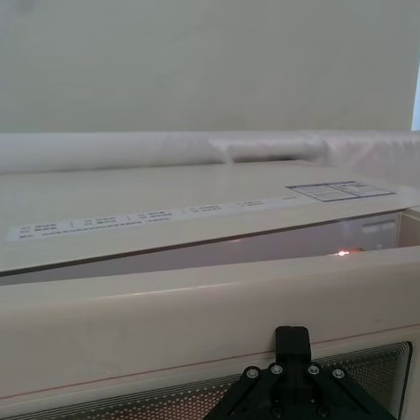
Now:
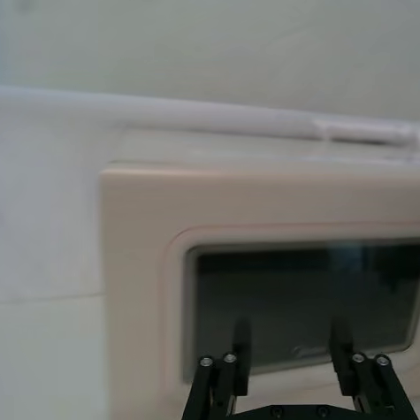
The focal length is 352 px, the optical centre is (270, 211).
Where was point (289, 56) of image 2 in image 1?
[178, 65]
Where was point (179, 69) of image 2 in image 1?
[36, 89]
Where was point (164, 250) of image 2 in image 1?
out of view
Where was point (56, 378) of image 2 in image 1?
out of view
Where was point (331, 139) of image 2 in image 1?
[233, 160]
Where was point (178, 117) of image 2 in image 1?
[31, 155]
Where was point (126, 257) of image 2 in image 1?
out of view
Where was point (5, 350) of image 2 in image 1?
out of view
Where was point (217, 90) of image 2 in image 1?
[93, 112]
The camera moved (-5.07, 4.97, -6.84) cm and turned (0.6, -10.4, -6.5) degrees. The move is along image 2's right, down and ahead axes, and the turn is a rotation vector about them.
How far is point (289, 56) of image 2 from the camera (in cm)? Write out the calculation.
In image 1: (178, 65)
Lens distortion: small
Corrected for the turn = (178, 65) rotated by (-0.6, 10.4, 6.5) degrees = (260, 67)
Parallax in x = 260 - 289 = -29 px
Pixels from centre = 260 - 270 = -10 px
Depth = (focal length * move right - pixels from centre * move ahead) / parallax = (352 * (-5.07) - (-10) * (-6.84)) / (-29) = (-1784.64 - 68.4) / (-29) = -1853.04 / (-29) = 63.9 cm
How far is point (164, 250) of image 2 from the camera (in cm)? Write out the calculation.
In image 1: out of view, so can't triangulate
Depth by eye ≈ 23.5 cm
